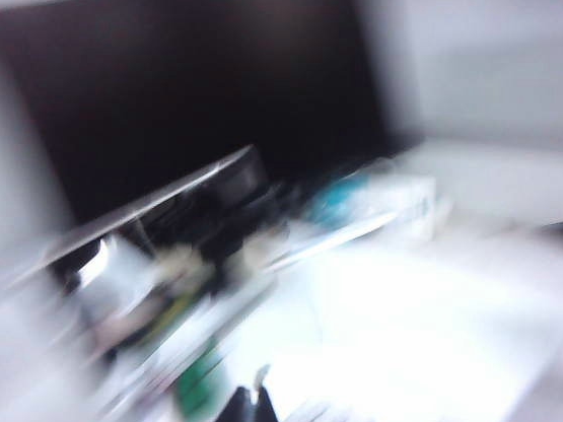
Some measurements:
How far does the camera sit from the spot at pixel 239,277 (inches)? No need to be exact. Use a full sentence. The spot at pixel 239,277 is at a depth of 25 in.
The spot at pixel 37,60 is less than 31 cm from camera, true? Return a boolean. false
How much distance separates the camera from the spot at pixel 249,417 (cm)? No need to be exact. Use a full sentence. The distance between the lens and the spot at pixel 249,417 is 9 cm.
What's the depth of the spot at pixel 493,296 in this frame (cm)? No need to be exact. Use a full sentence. Along the camera's viewing axis, the spot at pixel 493,296 is 52 cm out.
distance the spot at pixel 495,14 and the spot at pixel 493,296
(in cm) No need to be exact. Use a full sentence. The 3D distance between the spot at pixel 495,14 and the spot at pixel 493,296 comes to 39 cm.
